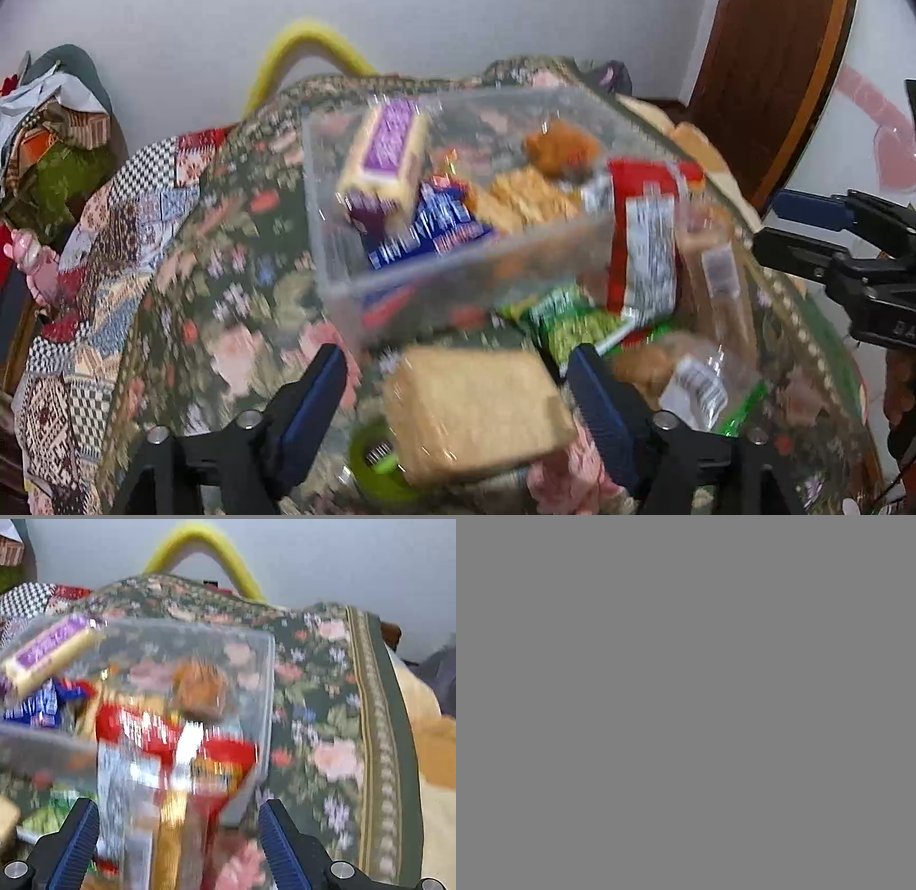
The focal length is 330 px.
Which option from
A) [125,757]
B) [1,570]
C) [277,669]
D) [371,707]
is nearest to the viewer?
[125,757]

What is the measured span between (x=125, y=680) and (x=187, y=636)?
9.1 centimetres

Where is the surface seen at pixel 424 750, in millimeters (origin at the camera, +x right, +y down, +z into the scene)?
(212, 44, 301)

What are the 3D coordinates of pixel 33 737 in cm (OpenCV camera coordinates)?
(-13.3, 2.1, 19.4)

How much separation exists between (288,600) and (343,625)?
0.968 meters

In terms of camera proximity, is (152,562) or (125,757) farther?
(152,562)

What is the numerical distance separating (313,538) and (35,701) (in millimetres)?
1291

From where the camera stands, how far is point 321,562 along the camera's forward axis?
125.9 cm

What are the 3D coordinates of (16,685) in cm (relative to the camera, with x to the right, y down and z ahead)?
(-17.5, -1.9, 23.1)

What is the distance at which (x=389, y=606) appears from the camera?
1.313 m

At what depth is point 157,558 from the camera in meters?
1.342

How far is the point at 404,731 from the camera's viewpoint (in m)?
0.322

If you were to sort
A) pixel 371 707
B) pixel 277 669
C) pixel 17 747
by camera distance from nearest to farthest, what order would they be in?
1. pixel 17 747
2. pixel 371 707
3. pixel 277 669

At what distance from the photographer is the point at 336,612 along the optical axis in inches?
20.99

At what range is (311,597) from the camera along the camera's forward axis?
4.523 ft

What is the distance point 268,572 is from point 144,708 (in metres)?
1.241

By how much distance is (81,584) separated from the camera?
4.872 ft

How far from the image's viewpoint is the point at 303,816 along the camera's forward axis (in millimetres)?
244

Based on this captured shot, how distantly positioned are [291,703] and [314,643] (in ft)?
0.551

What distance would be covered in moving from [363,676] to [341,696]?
65 mm

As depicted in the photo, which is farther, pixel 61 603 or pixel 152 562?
pixel 152 562

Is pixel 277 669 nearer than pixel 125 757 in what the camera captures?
No

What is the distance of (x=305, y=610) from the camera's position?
0.553 metres
